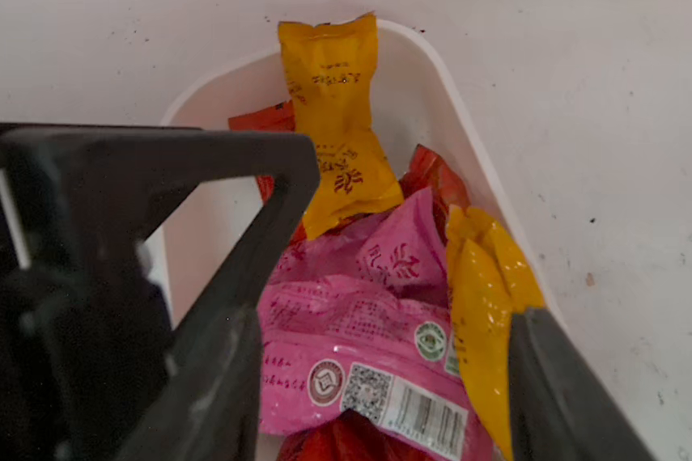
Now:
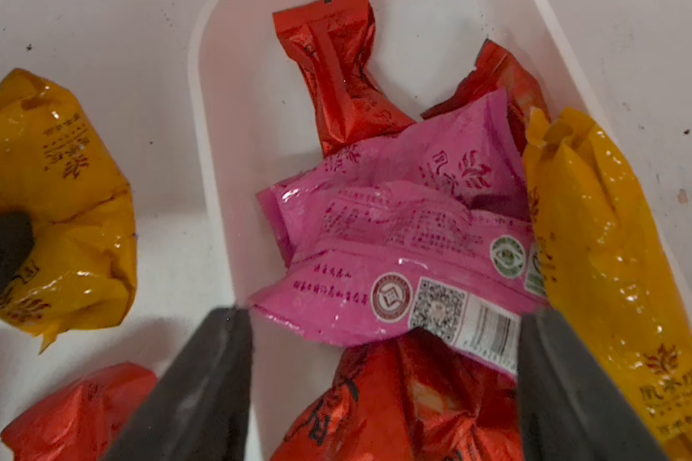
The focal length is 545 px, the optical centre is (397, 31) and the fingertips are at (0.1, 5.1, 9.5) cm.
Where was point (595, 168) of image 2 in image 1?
[495, 258]
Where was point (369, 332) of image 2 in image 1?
[306, 417]
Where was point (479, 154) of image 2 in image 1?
[408, 247]
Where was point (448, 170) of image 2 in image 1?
[381, 262]
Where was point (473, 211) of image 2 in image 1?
[401, 300]
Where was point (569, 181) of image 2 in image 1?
[475, 271]
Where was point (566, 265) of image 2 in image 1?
[473, 347]
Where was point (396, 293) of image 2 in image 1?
[331, 378]
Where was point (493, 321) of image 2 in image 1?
[415, 401]
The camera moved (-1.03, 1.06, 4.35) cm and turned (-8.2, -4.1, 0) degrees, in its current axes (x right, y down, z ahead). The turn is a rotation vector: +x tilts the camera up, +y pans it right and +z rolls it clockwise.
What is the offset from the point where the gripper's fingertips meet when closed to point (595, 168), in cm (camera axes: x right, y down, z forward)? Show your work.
Same point in image 1: (495, 258)
Lens distortion: small
With the camera's turn undone = (495, 258) rotated by (8.2, 4.1, 0) degrees = (530, 174)
Disparity in x = 530 - 595 = -65 px
Pixels from centre = 530 - 397 = 133 px
Depth = (focal length * move right - pixels from centre * move ahead) / disparity = (545 * (-1.03) - 133 * 4.35) / (-65) = (-561.35 - 578.55) / (-65) = -1139.9 / (-65) = 17.5 cm
Right of the camera ≈ 6.4 cm
Down from the camera ≈ 4.1 cm
From the fingertips = (right, down, depth) - fingertips = (6.4, 4.1, 17.5) - (0.1, 5.1, 9.5) = (6.3, -1.0, 8.0) cm
If I closed now, would that point be between the fingertips? no
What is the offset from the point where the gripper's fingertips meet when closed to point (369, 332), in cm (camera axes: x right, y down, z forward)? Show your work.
Same point in image 1: (306, 417)
Lens distortion: small, but non-square pixels can throw off triangulation
Depth ≈ 19.7 cm
Right of the camera ≈ -1.0 cm
Down from the camera ≈ 10.2 cm
From the fingertips = (right, down, depth) - fingertips = (-1.0, 10.2, 19.7) - (0.1, 5.1, 9.5) = (-1.1, 5.1, 10.2) cm
If I closed now, would that point be between the fingertips? no
